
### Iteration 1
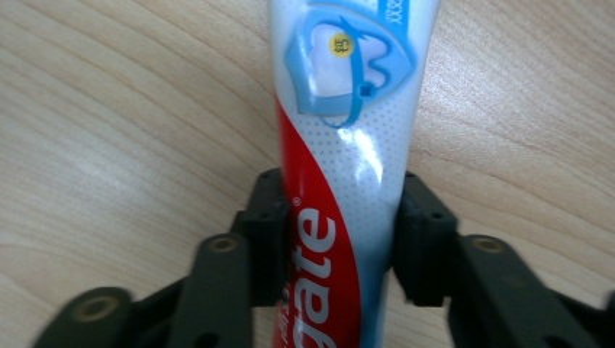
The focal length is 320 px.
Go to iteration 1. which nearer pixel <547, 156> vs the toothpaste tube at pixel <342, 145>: The toothpaste tube at pixel <342, 145>.
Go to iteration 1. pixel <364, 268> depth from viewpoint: 0.073 m.

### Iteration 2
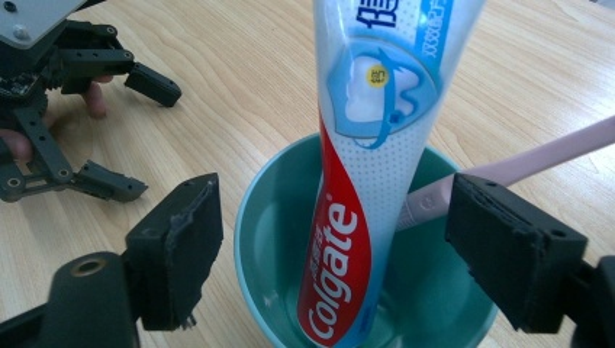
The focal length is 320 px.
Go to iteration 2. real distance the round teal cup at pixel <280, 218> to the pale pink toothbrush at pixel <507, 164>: 0.089 m.
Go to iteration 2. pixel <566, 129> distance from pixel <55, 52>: 0.373 m.
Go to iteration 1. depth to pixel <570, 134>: 0.106 m.
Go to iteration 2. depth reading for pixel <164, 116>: 0.269 m.
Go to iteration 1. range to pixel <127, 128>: 0.109 m.
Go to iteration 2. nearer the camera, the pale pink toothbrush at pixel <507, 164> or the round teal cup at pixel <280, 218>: The pale pink toothbrush.
